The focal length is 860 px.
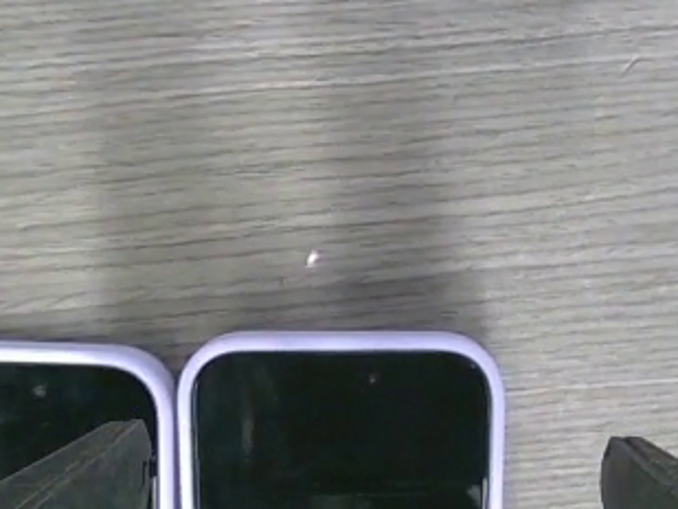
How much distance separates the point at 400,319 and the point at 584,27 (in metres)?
0.08

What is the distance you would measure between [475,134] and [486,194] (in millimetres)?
14

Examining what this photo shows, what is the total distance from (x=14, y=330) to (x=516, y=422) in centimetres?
12.2

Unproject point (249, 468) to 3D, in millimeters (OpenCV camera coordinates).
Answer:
(-21, 49, 195)

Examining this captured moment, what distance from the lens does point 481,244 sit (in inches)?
7.96

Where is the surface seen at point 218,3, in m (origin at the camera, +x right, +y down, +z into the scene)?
(-0.027, -0.056, 0.201)

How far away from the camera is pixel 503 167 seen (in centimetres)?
20.1

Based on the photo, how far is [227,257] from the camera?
0.668 feet

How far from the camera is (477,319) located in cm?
20.3

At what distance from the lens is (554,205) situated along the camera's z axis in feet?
0.66

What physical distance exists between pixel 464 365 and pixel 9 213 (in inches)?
4.34

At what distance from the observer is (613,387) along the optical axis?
0.20 metres

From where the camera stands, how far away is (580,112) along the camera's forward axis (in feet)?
0.66

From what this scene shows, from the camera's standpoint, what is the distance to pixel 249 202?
0.666 feet

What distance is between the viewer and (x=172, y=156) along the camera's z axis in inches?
7.98

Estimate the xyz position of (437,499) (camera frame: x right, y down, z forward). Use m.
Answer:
(0.023, 0.057, 0.196)

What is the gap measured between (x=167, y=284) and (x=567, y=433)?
0.10m

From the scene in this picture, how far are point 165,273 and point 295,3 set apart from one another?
2.67 inches
